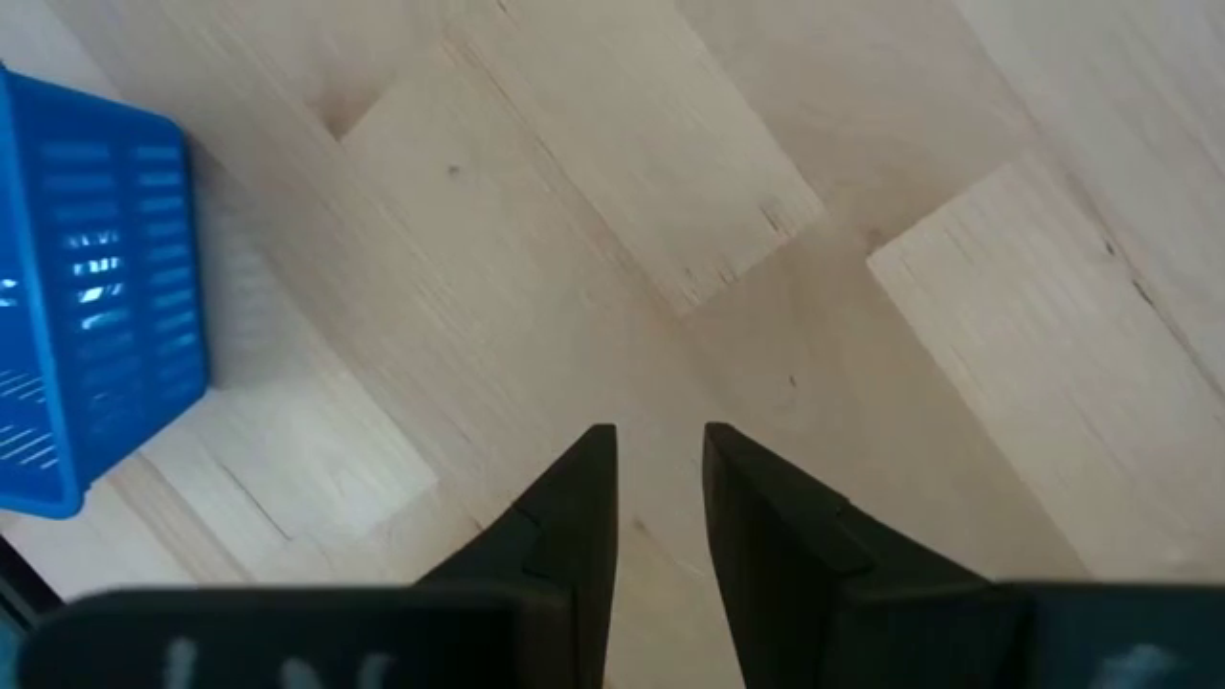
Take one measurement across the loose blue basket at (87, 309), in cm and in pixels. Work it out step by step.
Real size ≈ 9.7 cm
Edges: (105, 100), (105, 473)
Size in pixels = 473 − 100 = 373 px
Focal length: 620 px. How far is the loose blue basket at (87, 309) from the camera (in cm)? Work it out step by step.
Depth = focal length × real size / size in pixels = 620 × 9.7 / 373 = 16.1 cm
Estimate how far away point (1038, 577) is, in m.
0.167
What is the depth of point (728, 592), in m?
0.092
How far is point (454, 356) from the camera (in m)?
0.188
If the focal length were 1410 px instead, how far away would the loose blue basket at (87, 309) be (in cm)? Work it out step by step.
Depth = focal length × real size / size in pixels = 1410 × 9.7 / 373 = 36.7 cm
